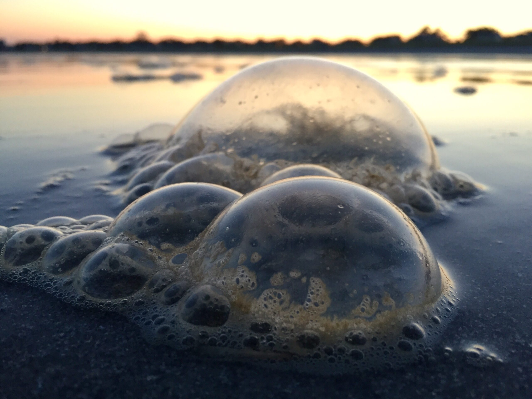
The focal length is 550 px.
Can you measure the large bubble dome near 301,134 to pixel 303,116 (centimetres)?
0.5 cm
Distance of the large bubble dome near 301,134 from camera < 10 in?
yes
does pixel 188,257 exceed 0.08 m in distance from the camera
yes
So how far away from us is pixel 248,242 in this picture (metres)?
0.102 m
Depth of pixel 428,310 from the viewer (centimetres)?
10.1 cm
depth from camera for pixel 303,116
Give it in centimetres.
15.3 cm
